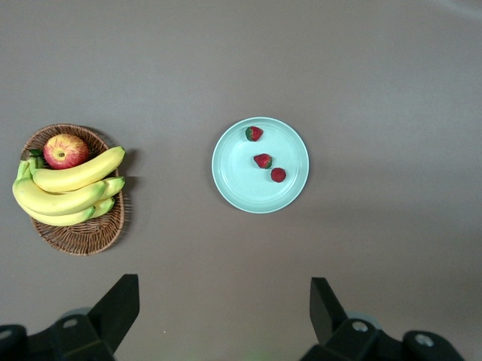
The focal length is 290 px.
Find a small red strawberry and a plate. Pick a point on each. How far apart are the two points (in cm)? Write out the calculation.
Small red strawberry: at (263, 159), depth ≈ 59.3 cm
Plate: at (245, 184), depth ≈ 62.6 cm
Offset across the image ≈ 6.3 cm
Depth offset = 62.6 − 59.3 = 3.3 cm
Distance = √(offset across the image² + depth offset²) = √(6.3² + 3.3²) = 7.1 cm
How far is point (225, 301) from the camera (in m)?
0.677
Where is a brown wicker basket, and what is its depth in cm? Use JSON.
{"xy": [93, 236], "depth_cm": 64.2}
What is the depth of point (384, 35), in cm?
58.0
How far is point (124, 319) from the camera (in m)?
0.133
